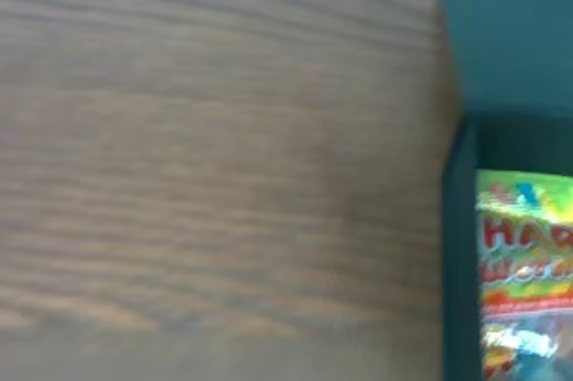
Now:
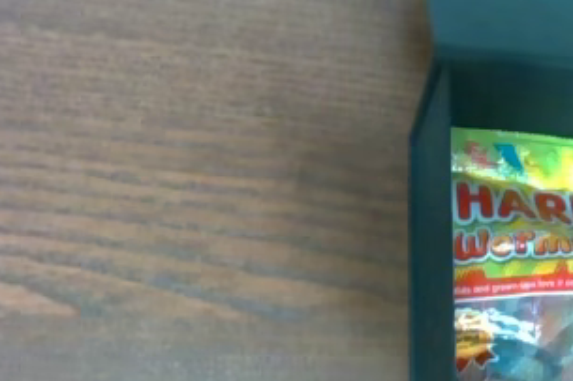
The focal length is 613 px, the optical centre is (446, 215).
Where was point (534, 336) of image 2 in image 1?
[552, 348]
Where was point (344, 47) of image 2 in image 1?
[384, 105]
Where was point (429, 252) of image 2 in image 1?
[458, 276]
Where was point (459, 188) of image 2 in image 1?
[485, 221]
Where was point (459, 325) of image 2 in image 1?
[486, 338]
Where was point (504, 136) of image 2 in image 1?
[523, 176]
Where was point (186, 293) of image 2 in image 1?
[253, 312]
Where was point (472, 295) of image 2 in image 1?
[497, 312]
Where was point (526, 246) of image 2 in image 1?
[544, 270]
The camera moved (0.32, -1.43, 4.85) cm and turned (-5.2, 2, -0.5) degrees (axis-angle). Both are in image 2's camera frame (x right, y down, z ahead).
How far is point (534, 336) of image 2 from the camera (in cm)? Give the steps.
Same point in image 1: (552, 348)
Lens distortion: small
Without the rotation = (552, 348) rotated by (5.2, -2, 0.5) degrees = (528, 291)
Shift in y = 291 - 336 = -45 px
Pixels from centre = 291 - 215 = 76 px
Depth = (focal length · move down - pixels from centre · move ahead) / shift = (613 · (-1.43) - 76 · 4.85) / (-45) = (-876.59 - 368.6) / (-45) = -1245.19 / (-45) = 27.7 cm
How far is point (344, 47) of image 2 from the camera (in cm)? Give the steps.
Same point in image 1: (384, 105)
Lens distortion: small
Without the rotation = (384, 105) rotated by (5.2, -2, 0.5) degrees = (362, 45)
Shift in x = 362 - 344 = 18 px
Pixels from centre = 362 - 446 = -84 px
Depth = (focal length · move right - pixels from centre · move ahead) / shift = (613 · 0.32 - (-84) · 4.85) / 18 = (196.16 - (-407.4)) / 18 = 603.56 / 18 = 33.5 cm
